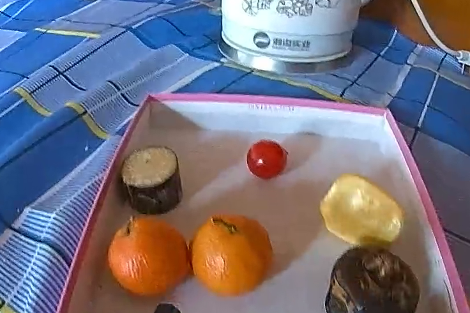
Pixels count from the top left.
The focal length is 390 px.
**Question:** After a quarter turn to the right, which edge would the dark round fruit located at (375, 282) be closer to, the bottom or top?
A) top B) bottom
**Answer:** B)

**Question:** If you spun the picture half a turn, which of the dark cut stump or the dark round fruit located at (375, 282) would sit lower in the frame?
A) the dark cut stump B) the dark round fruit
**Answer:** A)

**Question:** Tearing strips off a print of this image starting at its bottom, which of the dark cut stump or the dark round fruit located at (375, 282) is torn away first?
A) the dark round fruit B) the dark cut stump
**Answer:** A)

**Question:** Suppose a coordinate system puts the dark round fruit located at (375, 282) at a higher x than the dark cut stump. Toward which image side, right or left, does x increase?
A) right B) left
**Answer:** A)

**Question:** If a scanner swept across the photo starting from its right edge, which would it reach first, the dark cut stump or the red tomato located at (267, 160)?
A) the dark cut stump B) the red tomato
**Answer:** B)

